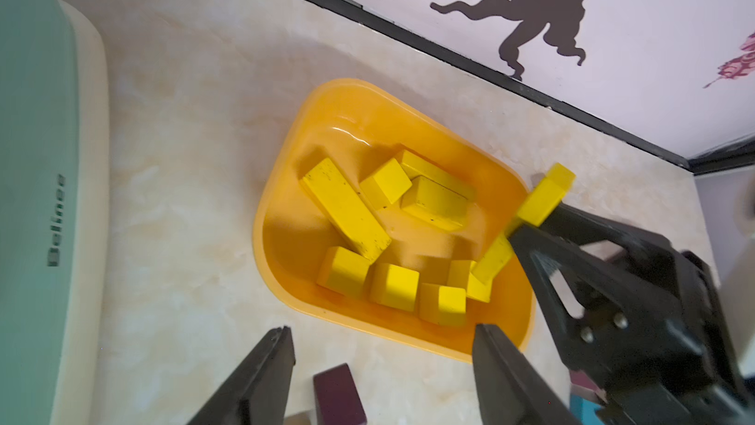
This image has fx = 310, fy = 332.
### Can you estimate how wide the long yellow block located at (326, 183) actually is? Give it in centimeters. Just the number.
3.1

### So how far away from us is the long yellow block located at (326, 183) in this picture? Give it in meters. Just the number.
0.261

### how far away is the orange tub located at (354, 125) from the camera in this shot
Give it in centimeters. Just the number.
29.1

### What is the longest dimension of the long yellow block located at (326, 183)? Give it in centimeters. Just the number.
9.0

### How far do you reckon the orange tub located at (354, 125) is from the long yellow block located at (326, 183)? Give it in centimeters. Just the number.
6.2

